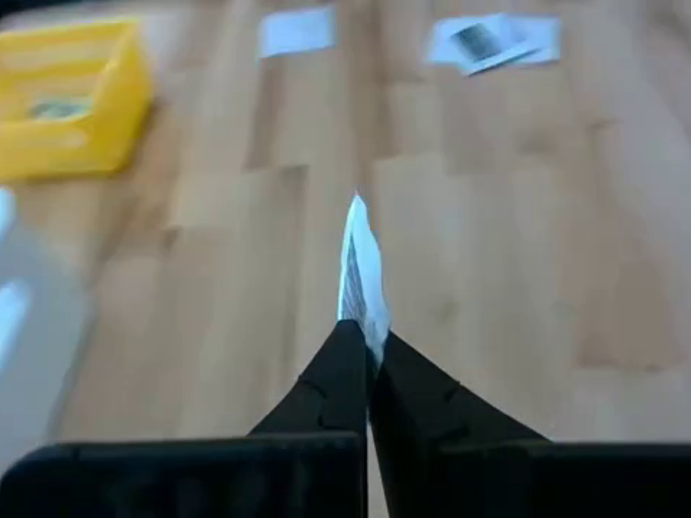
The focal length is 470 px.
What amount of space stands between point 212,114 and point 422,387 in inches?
12.67

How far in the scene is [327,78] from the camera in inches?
13.82

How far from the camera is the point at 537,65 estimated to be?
32.6 centimetres

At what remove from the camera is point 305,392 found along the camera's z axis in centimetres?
7.1

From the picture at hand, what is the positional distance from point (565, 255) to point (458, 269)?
5.4cm

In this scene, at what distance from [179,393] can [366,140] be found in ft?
0.629

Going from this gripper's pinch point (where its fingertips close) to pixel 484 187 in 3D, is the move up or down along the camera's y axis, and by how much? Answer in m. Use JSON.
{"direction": "up", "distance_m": 0.061}

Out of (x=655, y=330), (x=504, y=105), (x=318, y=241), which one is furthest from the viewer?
(x=504, y=105)

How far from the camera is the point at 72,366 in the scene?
23.9 centimetres

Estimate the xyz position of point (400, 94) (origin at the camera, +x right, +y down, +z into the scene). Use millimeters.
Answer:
(39, -116, 329)

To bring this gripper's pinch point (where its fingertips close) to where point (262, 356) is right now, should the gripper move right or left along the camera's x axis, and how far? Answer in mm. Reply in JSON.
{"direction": "left", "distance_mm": 47}

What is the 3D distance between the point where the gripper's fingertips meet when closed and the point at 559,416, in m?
0.130

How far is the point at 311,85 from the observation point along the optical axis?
0.349 m

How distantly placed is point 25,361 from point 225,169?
165 mm

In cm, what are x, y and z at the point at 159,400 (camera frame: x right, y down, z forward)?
(-9.2, 7.0, 22.5)

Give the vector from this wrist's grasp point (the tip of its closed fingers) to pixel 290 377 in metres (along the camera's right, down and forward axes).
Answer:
(-0.033, 0.037, 0.113)

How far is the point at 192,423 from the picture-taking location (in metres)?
0.216

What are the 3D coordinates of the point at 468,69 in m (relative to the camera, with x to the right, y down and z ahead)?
(0.087, -0.134, 0.333)

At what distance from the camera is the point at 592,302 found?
0.737 feet

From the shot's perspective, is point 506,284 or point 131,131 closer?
point 506,284

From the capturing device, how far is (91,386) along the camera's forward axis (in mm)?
233

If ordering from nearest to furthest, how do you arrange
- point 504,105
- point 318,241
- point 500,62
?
point 318,241 → point 504,105 → point 500,62

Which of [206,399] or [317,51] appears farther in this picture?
[317,51]

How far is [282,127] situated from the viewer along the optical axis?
0.327m

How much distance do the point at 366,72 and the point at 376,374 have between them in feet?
1.012

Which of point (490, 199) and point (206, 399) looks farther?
point (490, 199)

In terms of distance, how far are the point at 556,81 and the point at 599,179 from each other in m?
0.089
